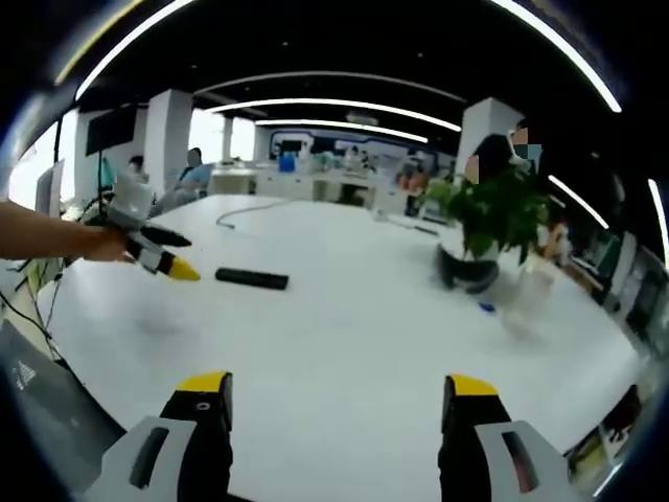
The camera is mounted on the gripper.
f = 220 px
[request] Is point (300, 163) farther from the camera than point (277, 231), or is it the other way around?
[reply] point (300, 163)
[request] Distance, point (277, 231) to point (323, 218)? Give it in cm. Number only.
[reply] 25.0
[request] Need depth of point (192, 311) from the camera. Give it in cm. Number only.
[reply] 30.5
[request] Please identify which of point (335, 226) and point (460, 326) is nearest the camera.
[reply] point (460, 326)
[request] Tell me the distance from the viewpoint to point (505, 334). Give it in cm. Number only.
[reply] 33.5
[request] Find the distance between point (460, 326) and point (300, 163). Give it in cm. Number only.
[reply] 336.7
